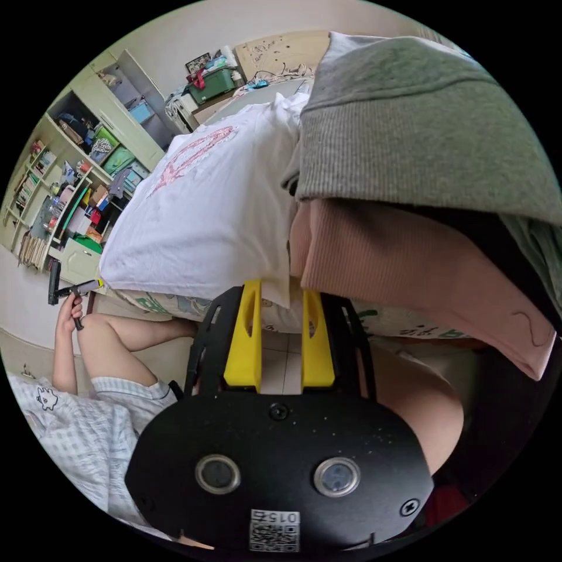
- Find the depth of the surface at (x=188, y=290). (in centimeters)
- I'd estimate 22.2 centimeters.
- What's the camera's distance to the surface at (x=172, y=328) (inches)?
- Its depth is about 24.9 inches.
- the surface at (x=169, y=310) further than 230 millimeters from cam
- yep
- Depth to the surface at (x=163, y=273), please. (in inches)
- About 9.1 inches.
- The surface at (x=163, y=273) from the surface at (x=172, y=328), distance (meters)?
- Roughly 0.536 meters in a straight line.
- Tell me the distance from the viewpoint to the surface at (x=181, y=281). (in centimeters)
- Looks like 22.1 centimeters.
